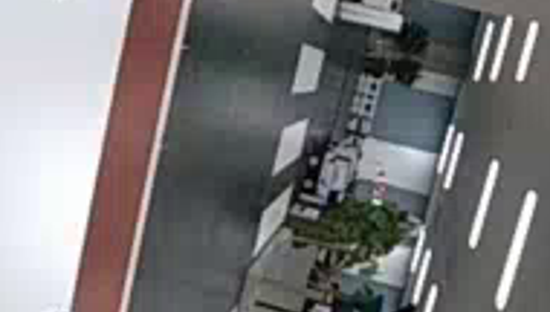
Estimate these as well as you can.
Q: In terms of distance from the camera, by what margin does the spot at pixel 374,85 exceed the spot at pixel 117,169?
[A] 1.86 meters [B] 4.03 meters [C] 8.74 meters
A: [C] 8.74 meters
Q: Work out which of the spot at pixel 149,41 and the spot at pixel 270,157 is closer to the camera.
[A] the spot at pixel 270,157 [B] the spot at pixel 149,41
A: [B] the spot at pixel 149,41
Q: What's the distance from my viewpoint to the spot at pixel 453,307?
[A] 12.92 meters [B] 8.42 meters
A: [B] 8.42 meters
Q: How distant is the spot at pixel 453,307 from the spot at pixel 374,85?
[A] 4.67 meters [B] 9.44 meters [C] 19.11 meters [D] 38.69 meters
A: [A] 4.67 meters
Q: Which is closest to the camera between the spot at pixel 319,114 and the spot at pixel 36,310?
[A] the spot at pixel 319,114 [B] the spot at pixel 36,310
A: [B] the spot at pixel 36,310
Q: The spot at pixel 117,169 and the spot at pixel 270,157: distance?
[A] 1.62 meters [B] 3.66 meters [C] 2.44 meters [D] 1.08 meters
A: [B] 3.66 meters
